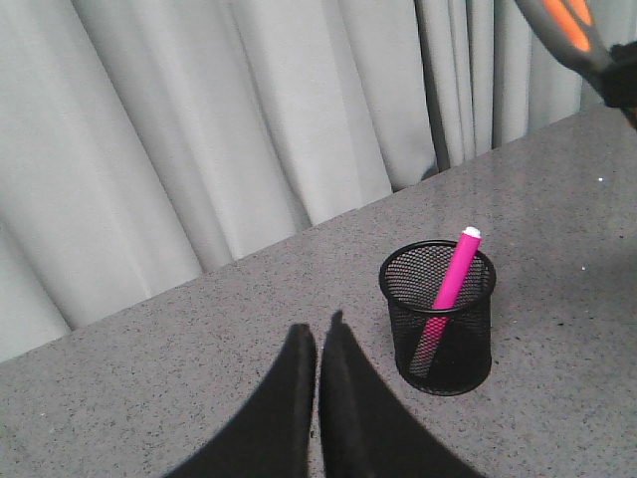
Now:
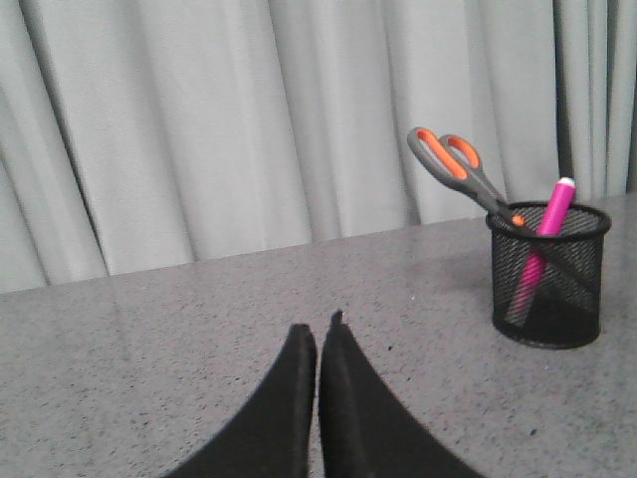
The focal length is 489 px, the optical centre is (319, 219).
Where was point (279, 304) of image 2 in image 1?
[181, 379]
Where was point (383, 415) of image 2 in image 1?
on the gripper
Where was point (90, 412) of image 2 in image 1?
out of view
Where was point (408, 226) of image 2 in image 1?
[299, 232]
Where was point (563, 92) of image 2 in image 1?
[429, 62]
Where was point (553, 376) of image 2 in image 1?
[462, 433]
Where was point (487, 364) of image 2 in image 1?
hidden
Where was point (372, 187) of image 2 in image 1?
[255, 202]
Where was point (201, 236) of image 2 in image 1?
[71, 293]
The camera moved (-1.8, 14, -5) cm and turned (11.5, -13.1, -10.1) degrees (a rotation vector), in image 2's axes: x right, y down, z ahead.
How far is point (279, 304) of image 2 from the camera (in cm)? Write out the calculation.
Match in image 1: (181, 379)
Lens distortion: small
With the camera's turn undone = (181, 379) rotated by (-11.5, 13.1, 10.1) degrees = (254, 467)
Shift in y = 467 - 304 = 163 px
Pixels from centre = 467 - 219 = 248 px
Depth = (focal length * move down - pixels from centre * move ahead) / shift = (489 * 14 - 248 * (-5)) / 163 = (6846 - (-1240)) / 163 = 8086 / 163 = 49.6 cm
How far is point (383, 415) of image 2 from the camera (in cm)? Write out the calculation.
Match in image 1: it moves with the camera, so can't triangulate
Depth by eye ≈ 7.5 cm
